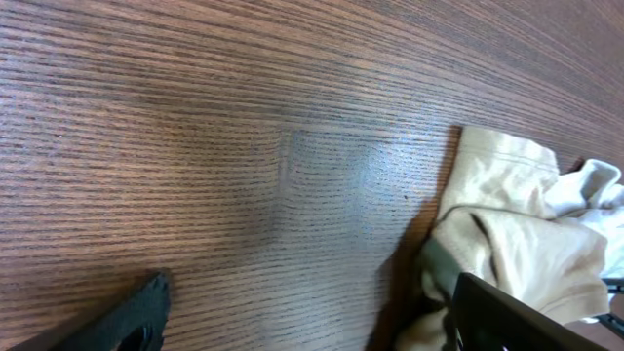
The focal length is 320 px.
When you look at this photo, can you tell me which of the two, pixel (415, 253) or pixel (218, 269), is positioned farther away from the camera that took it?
Pixel (415, 253).
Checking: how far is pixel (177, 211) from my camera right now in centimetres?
9.7 centimeters.
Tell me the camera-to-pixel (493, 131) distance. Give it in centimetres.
16.8 centimeters.
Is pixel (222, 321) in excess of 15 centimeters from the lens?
No.
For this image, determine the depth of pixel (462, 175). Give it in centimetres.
16.3 centimeters.
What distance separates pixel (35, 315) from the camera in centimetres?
8.4 centimeters.
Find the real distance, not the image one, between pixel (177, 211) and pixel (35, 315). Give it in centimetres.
4.4 centimeters.
